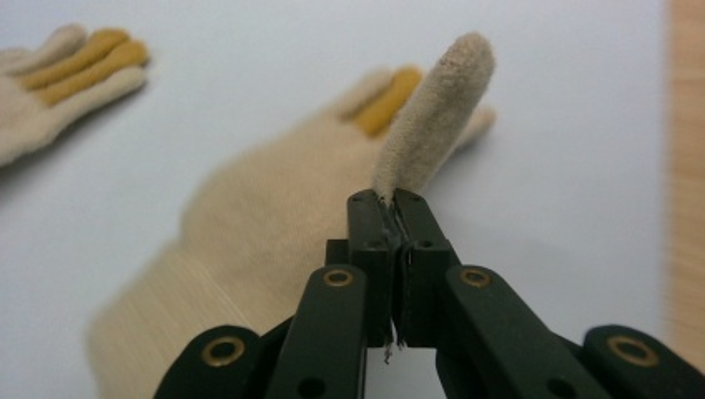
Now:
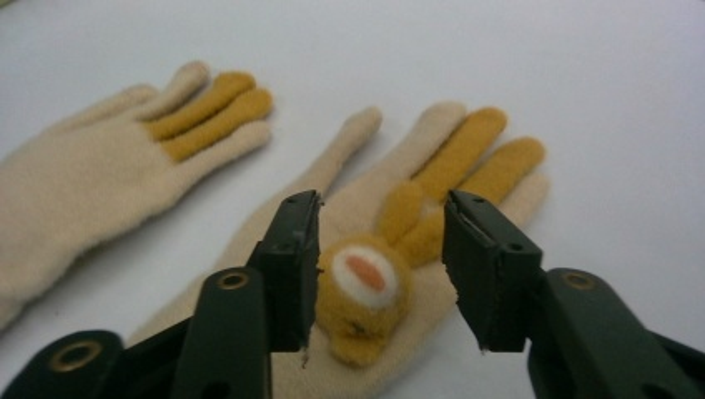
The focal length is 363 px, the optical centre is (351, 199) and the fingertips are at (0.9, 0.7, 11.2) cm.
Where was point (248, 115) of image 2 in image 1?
[122, 63]
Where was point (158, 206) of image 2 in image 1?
[32, 144]
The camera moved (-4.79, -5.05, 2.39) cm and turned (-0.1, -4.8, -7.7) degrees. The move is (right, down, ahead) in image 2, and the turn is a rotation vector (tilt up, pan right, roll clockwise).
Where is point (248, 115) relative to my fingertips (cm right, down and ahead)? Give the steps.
Match in image 1: (122, 63)
Lens distortion: small
With the camera's turn undone = (122, 63) rotated by (0.1, 4.8, 7.7) degrees = (181, 42)
Parallax in y = 42 - 115 = -73 px
Pixels from centre = 42 - 199 = -157 px
Depth = (focal length * move down - pixels from centre * move ahead) / parallax = (363 * (-5.05) - (-157) * 2.39) / (-73) = (-1833.15 - (-375.23)) / (-73) = -1457.92 / (-73) = 20.0 cm
Right of the camera = (x - centre x) * depth / focal length = (248 - 351) * 20.0 / 363 = -5.7 cm
Down from the camera = (y - centre y) * depth / focal length = (115 - 199) * 20.0 / 363 = -4.6 cm
Offset = (right, down, depth) - fingertips = (-5.7, -4.6, 20.0) - (0.9, 0.7, 11.2) = (-6.6, -5.3, 8.8) cm
If I closed now, would that point be between the fingertips? no
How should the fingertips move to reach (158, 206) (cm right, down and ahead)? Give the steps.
Match in image 1: (32, 144)
Lens distortion: small
With the camera's turn undone = (32, 144) rotated by (0.1, 4.8, 7.7) degrees = (91, 109)
Parallax in y = 109 - 206 = -97 px
Pixels from centre = 109 - 199 = -90 px
Depth = (focal length * move down - pixels from centre * move ahead) / parallax = (363 * (-5.05) - (-90) * 2.39) / (-97) = (-1833.15 - (-215.1)) / (-97) = -1618.05 / (-97) = 16.7 cm
Right of the camera = (x - centre x) * depth / focal length = (158 - 351) * 16.7 / 363 = -8.9 cm
Down from the camera = (y - centre y) * depth / focal length = (206 - 199) * 16.7 / 363 = 0.3 cm
Offset = (right, down, depth) - fingertips = (-8.9, 0.3, 16.7) - (0.9, 0.7, 11.2) = (-9.8, -0.4, 5.5) cm
If I closed now, would that point be between the fingertips? no
